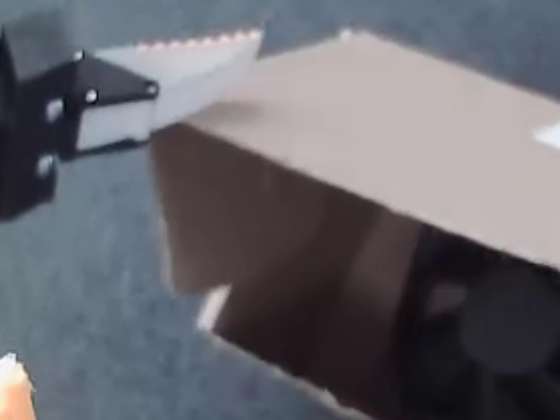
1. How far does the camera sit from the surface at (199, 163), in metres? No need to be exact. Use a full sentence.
Measured from the camera, the surface at (199, 163) is 0.35 metres away.
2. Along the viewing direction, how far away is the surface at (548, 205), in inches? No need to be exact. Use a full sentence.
From where the picture was taken, the surface at (548, 205) is about 12 inches away.
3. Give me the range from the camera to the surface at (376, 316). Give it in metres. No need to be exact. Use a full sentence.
Seen from the camera, the surface at (376, 316) lies at a depth of 0.47 metres.
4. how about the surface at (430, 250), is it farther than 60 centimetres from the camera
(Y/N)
N
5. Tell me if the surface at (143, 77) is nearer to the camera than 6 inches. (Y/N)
N
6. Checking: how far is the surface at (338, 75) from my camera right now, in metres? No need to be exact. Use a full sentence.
Relative to the camera, the surface at (338, 75) sits at a depth of 0.37 metres.
